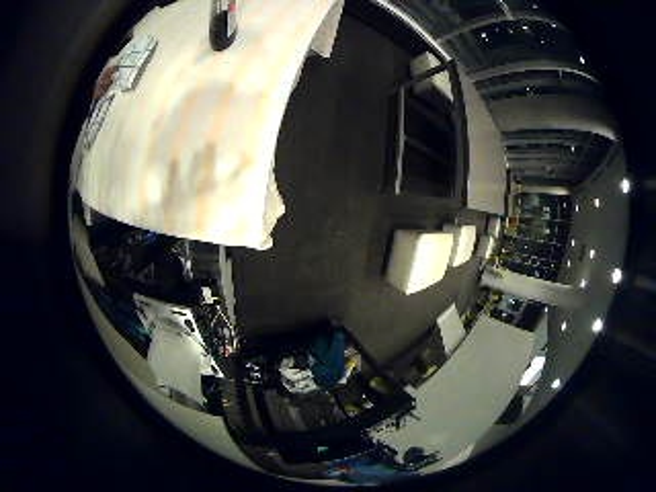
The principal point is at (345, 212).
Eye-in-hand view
I want to know how far point column 394, row 341 is from the camera. -> 152 cm
Can you tell me whether point column 464, row 318 or point column 226, row 201 is closer to the camera? -> point column 226, row 201
Depth reading at point column 228, row 216? -> 20 cm
How much extra depth does point column 398, row 193 have over point column 281, row 154? -> 28 cm
I'd like the distance from the camera to point column 339, row 154. -> 98 cm
If I drew a straight line from point column 464, row 318 to point column 226, row 201, how long would it be? -> 649 cm
